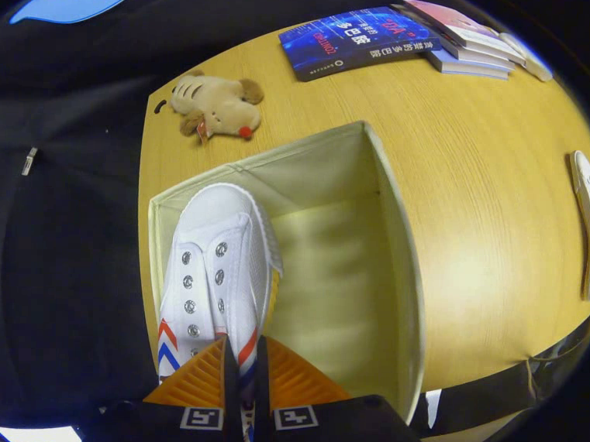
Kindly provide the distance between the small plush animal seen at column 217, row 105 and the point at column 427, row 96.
Close to 0.329 metres.
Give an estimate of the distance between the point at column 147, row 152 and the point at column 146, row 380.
approx 0.858 metres
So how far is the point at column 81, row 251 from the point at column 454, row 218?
Somewhere around 0.939 metres.
